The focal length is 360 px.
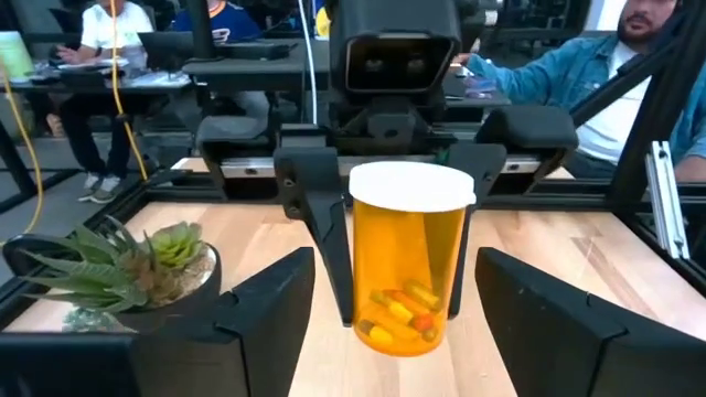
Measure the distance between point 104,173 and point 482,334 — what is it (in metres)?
2.674

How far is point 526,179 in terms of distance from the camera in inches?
8.01

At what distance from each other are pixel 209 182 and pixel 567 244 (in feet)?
1.753

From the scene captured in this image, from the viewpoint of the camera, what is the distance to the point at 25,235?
1.345 ft

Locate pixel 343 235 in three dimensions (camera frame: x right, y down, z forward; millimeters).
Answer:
(-6, 15, 160)

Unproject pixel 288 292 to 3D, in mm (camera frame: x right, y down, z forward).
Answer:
(-15, 20, 79)

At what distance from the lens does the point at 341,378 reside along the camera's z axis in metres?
0.296

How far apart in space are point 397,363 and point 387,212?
0.236 metres

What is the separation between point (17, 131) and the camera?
2.338 m

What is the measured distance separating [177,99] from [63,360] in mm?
1929

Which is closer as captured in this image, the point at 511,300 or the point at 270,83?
the point at 511,300

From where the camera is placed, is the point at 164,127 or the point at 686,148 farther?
the point at 164,127

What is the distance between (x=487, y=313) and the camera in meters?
0.099

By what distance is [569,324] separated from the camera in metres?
0.065

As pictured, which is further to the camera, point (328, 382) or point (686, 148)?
point (686, 148)

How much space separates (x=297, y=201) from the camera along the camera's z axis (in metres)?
0.185

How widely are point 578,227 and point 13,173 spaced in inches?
115.67

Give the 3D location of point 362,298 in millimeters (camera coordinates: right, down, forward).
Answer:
(2, 37, 137)

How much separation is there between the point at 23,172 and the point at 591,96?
2948mm

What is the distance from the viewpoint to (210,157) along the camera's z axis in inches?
6.83

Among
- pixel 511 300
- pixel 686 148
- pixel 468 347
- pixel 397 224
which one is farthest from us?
pixel 686 148

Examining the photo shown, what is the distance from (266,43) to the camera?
92.0cm

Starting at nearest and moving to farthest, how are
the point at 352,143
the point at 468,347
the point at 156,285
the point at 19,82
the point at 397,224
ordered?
1. the point at 397,224
2. the point at 352,143
3. the point at 156,285
4. the point at 468,347
5. the point at 19,82
